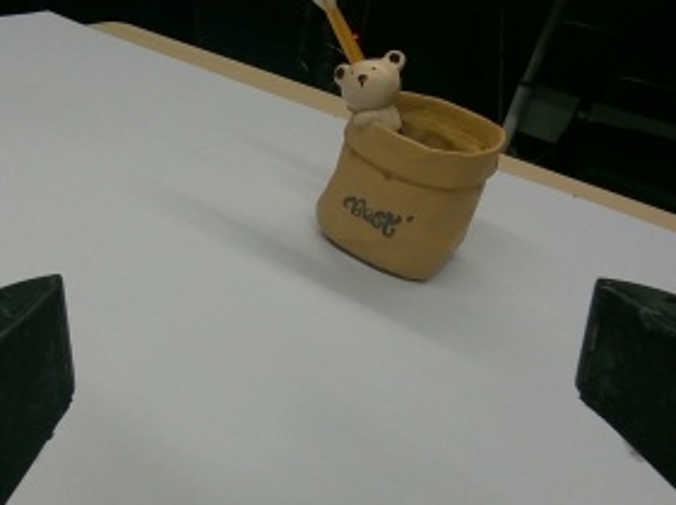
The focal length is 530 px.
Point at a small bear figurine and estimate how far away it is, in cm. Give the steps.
Pixel: (366, 78)
Opposite edges: (366, 124), (370, 61)
Size in pixels = √((370 - 366)² + (124 - 61)²) = 63 px
Actual size ≈ 2.8 cm
Distance = focal length · actual size / size in pixels = 530 · 2.8 / 63 = 23.6 cm
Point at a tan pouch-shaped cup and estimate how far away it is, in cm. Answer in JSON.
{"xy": [398, 203], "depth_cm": 25.6}
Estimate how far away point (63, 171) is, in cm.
33.1
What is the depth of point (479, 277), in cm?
29.2
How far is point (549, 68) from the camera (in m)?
1.429
